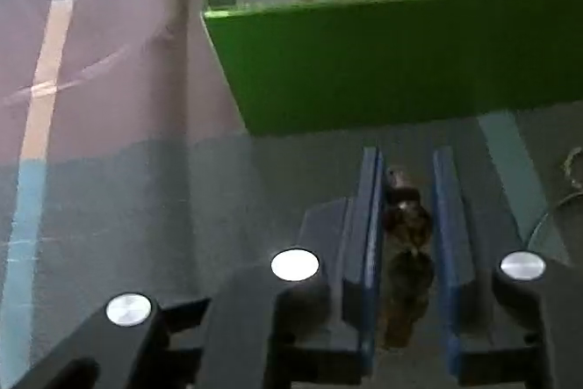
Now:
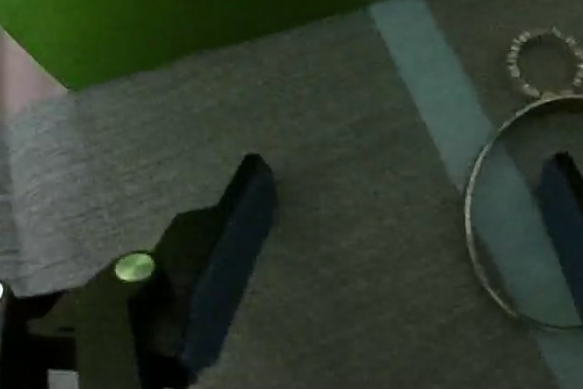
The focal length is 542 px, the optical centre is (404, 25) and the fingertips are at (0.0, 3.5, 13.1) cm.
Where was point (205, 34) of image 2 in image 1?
[358, 117]
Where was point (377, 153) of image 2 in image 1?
[474, 210]
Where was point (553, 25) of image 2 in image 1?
out of view
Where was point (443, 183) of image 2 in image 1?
[514, 234]
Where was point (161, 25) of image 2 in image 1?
[328, 107]
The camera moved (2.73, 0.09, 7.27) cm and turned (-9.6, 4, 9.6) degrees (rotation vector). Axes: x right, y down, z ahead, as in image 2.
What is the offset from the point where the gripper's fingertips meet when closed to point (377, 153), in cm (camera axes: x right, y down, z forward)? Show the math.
Match in image 1: (474, 210)
Lens distortion: too large to triangulate
Depth ≈ 13.0 cm
Right of the camera = (x − centre x) × depth / focal length = (377 − 404) × 13.0 / 542 = -0.6 cm
Down from the camera = (y − centre y) × depth / focal length = (153 − 25) × 13.0 / 542 = 3.1 cm
From the fingertips = (right, down, depth) − fingertips = (-0.6, 3.1, 13.0) − (0.0, 3.5, 13.1) = (-0.6, -0.4, -0.1) cm
Between the fingers? yes
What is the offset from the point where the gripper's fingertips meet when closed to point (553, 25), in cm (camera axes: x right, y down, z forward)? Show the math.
Match in image 1: out of view, so can't triangulate
Depth ≈ 14.8 cm
Right of the camera = (x − centre x) × depth / focal length = (553 − 404) × 14.8 / 542 = 4.1 cm
Down from the camera = (y − centre y) × depth / focal length = (25 − 25) × 14.8 / 542 = 0.0 cm
From the fingertips = (right, down, depth) − fingertips = (4.1, 0.0, 14.8) − (0.0, 3.5, 13.1) = (4.1, -3.5, 1.7) cm
Between the fingers? no
